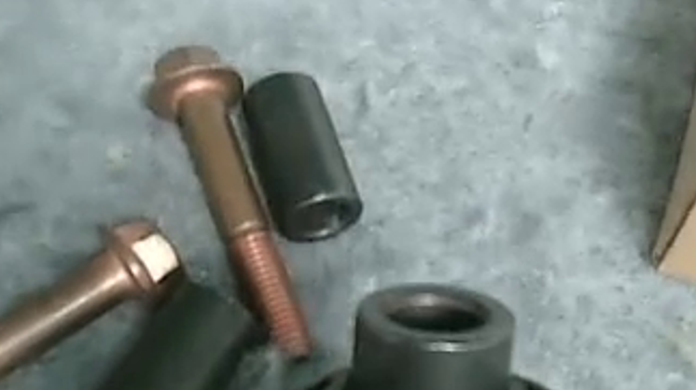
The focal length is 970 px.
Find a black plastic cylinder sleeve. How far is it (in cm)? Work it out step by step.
Position in the image: (304, 175)
Edges: (267, 76), (328, 238)
Size in the image = √((328 − 267)² + (238 − 76)²) = 173 px
Physical size ≈ 3.8 cm
Distance from the camera = focal length × physical size / size in the image = 970 × 3.8 / 173 = 21.3 cm
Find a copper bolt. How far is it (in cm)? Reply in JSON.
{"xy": [136, 261], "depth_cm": 18.9}
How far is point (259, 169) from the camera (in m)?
0.209
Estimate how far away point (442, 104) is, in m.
0.238
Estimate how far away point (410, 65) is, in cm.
24.3
